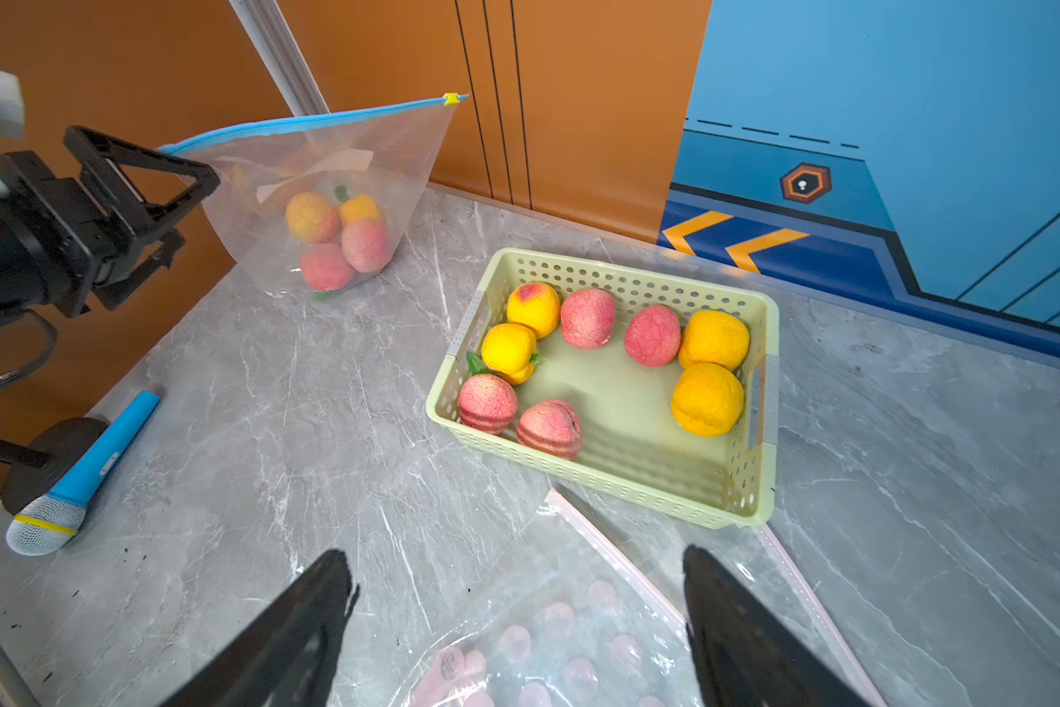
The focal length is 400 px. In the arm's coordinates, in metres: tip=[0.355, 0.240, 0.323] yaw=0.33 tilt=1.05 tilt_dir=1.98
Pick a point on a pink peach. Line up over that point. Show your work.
Pink peach: at (587, 307)
Where the gripper would land: (562, 613)
Error right in the image ≈ 0.043 m
Error up in the image ≈ 0.256 m
Image right, in the arm's axes = (cos(yaw), sin(yaw)) = (cos(0.33), sin(0.33)) = (0.946, 0.324)
Image up, in the arm's axes = (-sin(yaw), cos(yaw)) = (-0.324, 0.946)
Move = error right · image right + error up · image up = 0.043 · (0.946, 0.324) + 0.256 · (-0.324, 0.946) = (-0.042, 0.256) m
Target = tip + move = (0.355, 0.240) + (-0.042, 0.256) = (0.313, 0.496) m
Distance to move = √((-0.042)² + 0.256²) = 0.259 m
Already lined up (within 0.02 m)? 0.259 ≥ 0.02, so no
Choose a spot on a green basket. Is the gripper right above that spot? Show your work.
Green basket: at (705, 479)
Where the gripper would land: (562, 613)
Error right in the image ≈ 0.144 m
Error up in the image ≈ 0.103 m
Image right, in the arm's axes = (cos(yaw), sin(yaw)) = (cos(0.33), sin(0.33)) = (0.946, 0.324)
Image up, in the arm's axes = (-sin(yaw), cos(yaw)) = (-0.324, 0.946)
Move = error right · image right + error up · image up = 0.144 · (0.946, 0.324) + 0.103 · (-0.324, 0.946) = (0.103, 0.144) m
Target = tip + move = (0.355, 0.240) + (0.103, 0.144) = (0.458, 0.384) m
Distance to move = √(0.103² + 0.144²) = 0.177 m
Lined up (within 0.02 m)? 0.177 ≥ 0.02, so no
